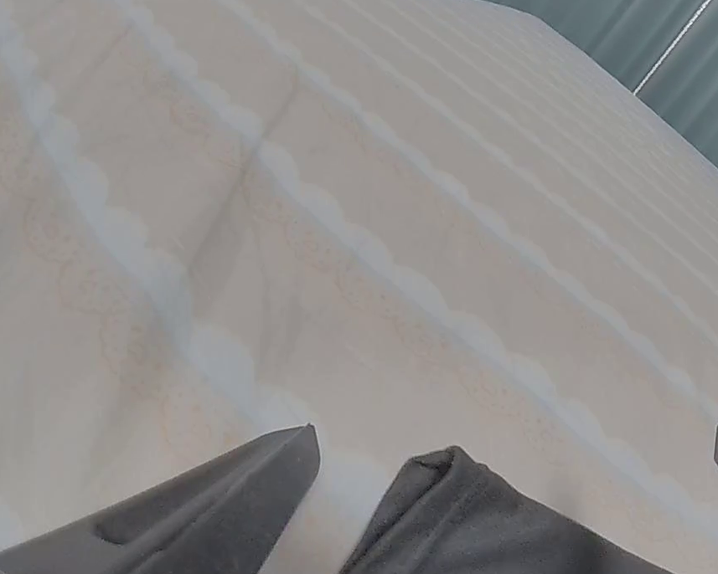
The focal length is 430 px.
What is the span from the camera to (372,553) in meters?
0.11

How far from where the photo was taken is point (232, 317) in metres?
0.14

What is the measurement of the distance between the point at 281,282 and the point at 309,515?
76 millimetres

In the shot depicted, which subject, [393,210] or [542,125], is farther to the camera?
[542,125]

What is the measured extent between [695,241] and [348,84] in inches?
14.38

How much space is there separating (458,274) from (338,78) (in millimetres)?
159

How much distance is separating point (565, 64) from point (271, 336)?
29.92 inches

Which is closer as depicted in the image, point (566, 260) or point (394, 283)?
point (394, 283)

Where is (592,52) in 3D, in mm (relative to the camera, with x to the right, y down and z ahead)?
(672, -720, 1061)

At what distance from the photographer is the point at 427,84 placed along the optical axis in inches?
12.43

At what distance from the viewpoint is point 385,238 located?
0.19 metres

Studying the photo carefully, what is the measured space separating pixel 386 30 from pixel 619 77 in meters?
1.08

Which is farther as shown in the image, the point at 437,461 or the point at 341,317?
the point at 341,317

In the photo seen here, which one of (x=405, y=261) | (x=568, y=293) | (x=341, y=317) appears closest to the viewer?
(x=341, y=317)

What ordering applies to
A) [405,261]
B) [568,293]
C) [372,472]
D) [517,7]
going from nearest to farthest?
1. [372,472]
2. [405,261]
3. [568,293]
4. [517,7]

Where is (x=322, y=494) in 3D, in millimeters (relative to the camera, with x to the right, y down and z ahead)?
(-12, 56, 118)

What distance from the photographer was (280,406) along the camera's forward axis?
0.430ft

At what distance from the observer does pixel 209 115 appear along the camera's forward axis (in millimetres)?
199

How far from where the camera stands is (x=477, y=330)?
0.17 metres

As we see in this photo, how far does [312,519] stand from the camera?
113mm

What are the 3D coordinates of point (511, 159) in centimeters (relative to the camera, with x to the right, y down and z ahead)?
(10.5, -9.1, 28.7)

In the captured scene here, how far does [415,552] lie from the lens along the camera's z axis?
0.362 ft

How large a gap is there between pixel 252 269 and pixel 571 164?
0.965 ft
